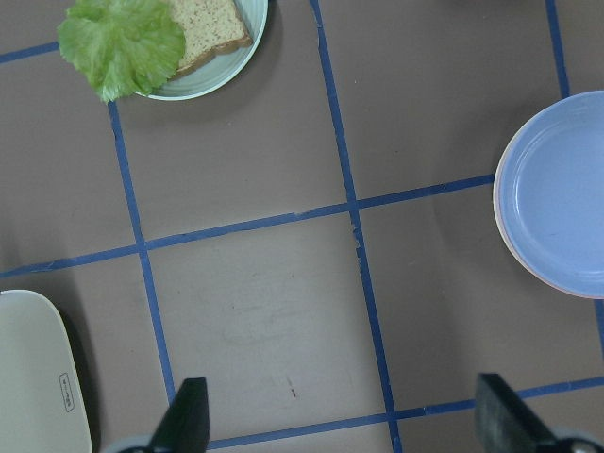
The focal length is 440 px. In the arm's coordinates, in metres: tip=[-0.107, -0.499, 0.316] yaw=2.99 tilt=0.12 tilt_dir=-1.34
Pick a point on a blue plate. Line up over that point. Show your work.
Blue plate: at (558, 193)
Where the gripper would land: (332, 279)
Error right in the picture: about 0.240 m
Error up in the picture: about 0.087 m
Picture right, in the arm's axes = (cos(yaw), sin(yaw)) = (cos(2.99), sin(2.99)) = (-0.989, 0.151)
Picture up, in the arm's axes = (-sin(yaw), cos(yaw)) = (-0.151, -0.989)
Move = error right * picture right + error up * picture up = 0.240 * (-0.989, 0.151) + 0.087 * (-0.151, -0.989) = (-0.250, -0.050) m
Target = tip + move = (-0.107, -0.499) + (-0.250, -0.050) = (-0.357, -0.549) m
Distance to move = sqrt((-0.250)^2 + (-0.050)^2) = 0.255 m
Already lined up (within 0.02 m)? 0.255 >= 0.02, so no
